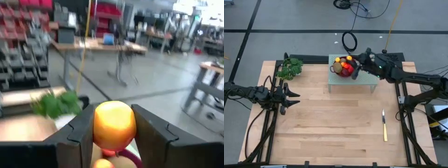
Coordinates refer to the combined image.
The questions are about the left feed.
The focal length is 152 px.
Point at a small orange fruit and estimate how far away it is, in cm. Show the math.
Location: (114, 123)
Edges: (115, 101), (115, 151)
Span in the image = 151 - 101 = 50 px
Actual span: about 3.0 cm
Distance = focal length * actual span / span in the image = 152 * 3.0 / 50 = 9.1 cm
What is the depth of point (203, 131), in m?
2.050
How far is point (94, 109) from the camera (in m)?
0.095
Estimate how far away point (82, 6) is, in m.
4.489
